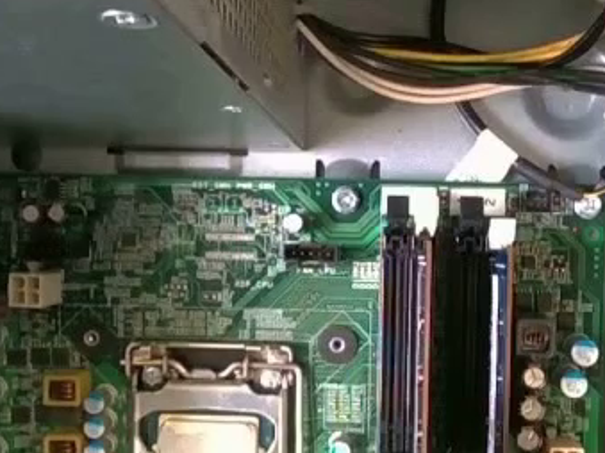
Looking through the camera, the spot at (466, 382) is about 192 millimetres away.
From the look of it, the spot at (455, 91) is 209 millimetres from the camera.
Seen from the camera, the motherboard located at (252, 291) lies at a depth of 215 millimetres.
In this image, the depth of the spot at (434, 115) is roughly 218 millimetres.
From the lens, the spot at (375, 22) is about 220 millimetres away.
In the real scene, the spot at (111, 31) and the motherboard located at (252, 291) are separated by 131 millimetres, point to point.
The distance from the camera to the spot at (545, 186) is 202 millimetres.
The estimated depth of the spot at (604, 123) from the camera is 214 millimetres.
